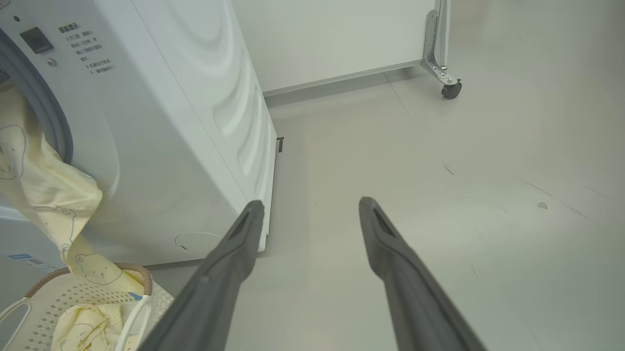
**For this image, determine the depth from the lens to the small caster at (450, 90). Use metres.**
The small caster at (450, 90) sits about 0.781 metres away.

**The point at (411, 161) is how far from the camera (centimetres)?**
The point at (411, 161) sits about 63.8 centimetres away.

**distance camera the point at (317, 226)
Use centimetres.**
It's 55.2 centimetres away.

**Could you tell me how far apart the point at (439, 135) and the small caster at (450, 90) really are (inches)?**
It comes to 8.2 inches.

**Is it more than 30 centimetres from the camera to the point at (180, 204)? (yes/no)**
Yes

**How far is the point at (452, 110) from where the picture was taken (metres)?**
Somewhere near 0.752 metres.

